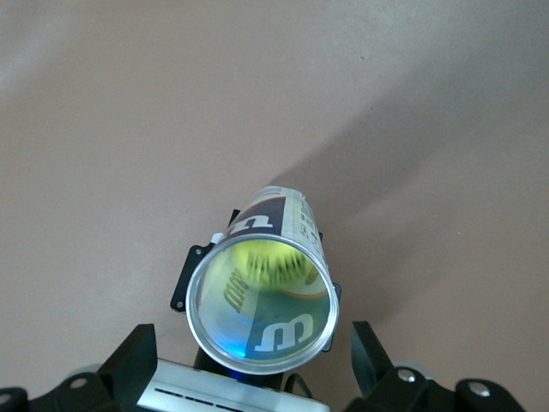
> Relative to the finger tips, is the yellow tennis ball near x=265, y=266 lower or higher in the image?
Higher
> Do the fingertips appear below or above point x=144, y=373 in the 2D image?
Above
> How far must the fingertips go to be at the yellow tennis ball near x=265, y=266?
Roughly 2.4 in
